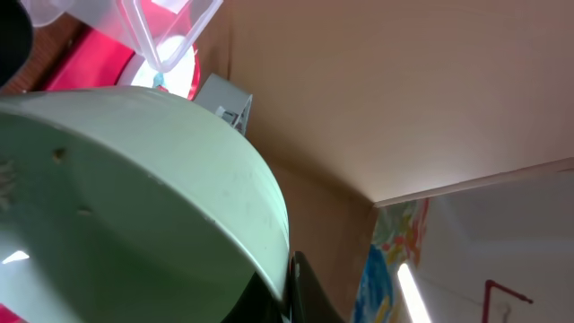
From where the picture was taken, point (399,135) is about 28.7 inches away.
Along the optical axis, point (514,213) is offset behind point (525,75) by 52.1 inches.
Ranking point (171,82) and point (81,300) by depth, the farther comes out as point (171,82).
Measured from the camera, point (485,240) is 71.3 inches away.
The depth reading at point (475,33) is 17.2 inches.
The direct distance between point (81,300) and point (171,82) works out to 13.9 inches.
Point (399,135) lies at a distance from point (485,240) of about 61.2 inches.
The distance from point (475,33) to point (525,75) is 4.4 inches.
